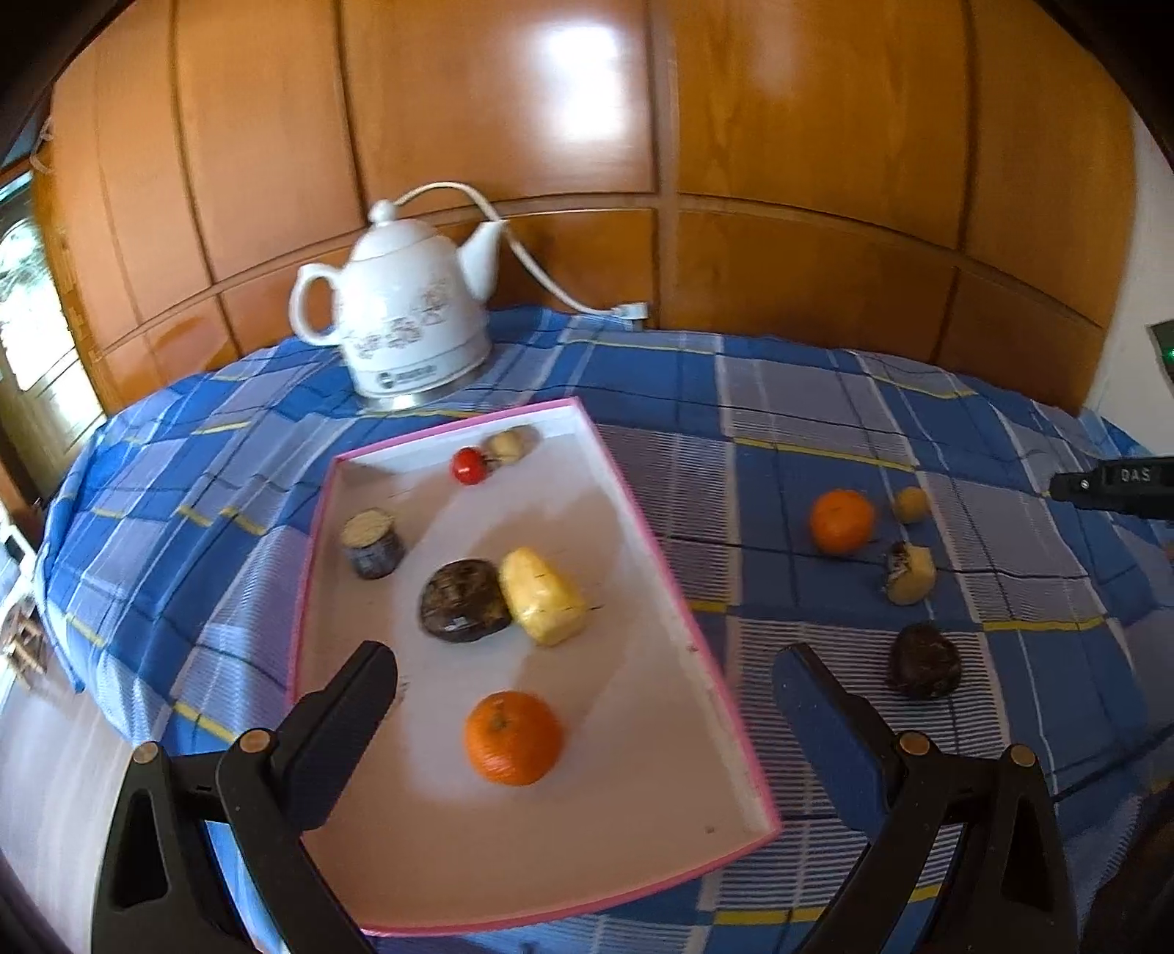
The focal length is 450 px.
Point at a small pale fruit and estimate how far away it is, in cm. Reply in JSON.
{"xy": [548, 604], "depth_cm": 19.9}
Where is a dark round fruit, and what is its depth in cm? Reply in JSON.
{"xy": [923, 660], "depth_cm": 16.6}
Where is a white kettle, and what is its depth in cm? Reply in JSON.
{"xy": [409, 332], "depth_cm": 35.1}
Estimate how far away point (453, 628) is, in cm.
20.0
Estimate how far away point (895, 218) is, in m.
0.340
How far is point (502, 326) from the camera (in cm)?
51.8
